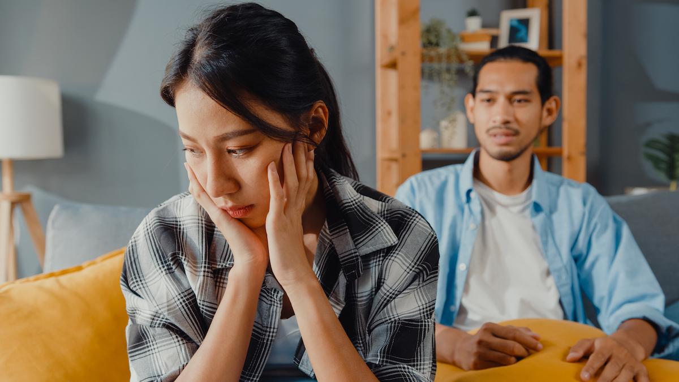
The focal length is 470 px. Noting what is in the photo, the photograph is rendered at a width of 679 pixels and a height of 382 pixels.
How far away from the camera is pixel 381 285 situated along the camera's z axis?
3.05 ft

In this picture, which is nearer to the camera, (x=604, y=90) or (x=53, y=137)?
(x=53, y=137)

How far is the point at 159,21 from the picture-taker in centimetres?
273

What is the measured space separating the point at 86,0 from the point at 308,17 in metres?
1.26

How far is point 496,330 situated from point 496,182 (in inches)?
25.8

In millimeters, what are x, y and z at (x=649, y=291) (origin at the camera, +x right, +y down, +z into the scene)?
(902, 293, 1365)

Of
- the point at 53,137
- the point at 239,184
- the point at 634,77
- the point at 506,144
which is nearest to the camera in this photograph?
the point at 239,184

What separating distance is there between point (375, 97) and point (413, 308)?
2.23m

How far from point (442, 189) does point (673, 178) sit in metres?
1.99

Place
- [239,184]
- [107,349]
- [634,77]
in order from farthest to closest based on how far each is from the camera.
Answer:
[634,77] > [107,349] > [239,184]

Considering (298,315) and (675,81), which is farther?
(675,81)

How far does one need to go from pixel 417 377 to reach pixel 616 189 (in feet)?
9.05

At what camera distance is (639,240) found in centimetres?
163

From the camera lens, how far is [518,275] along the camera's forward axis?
152 cm

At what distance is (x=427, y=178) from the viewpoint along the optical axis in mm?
1712

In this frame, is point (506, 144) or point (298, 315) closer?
point (298, 315)

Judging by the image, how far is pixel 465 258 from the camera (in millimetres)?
1507

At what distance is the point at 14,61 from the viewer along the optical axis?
2.63m

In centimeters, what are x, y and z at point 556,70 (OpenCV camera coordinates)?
(143, -79, 309)

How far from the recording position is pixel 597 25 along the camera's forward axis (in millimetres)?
2988

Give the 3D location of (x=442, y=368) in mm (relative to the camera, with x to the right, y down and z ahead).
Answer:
(266, 456, 1210)

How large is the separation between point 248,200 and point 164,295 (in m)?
0.24

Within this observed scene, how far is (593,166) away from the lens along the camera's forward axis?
305 centimetres
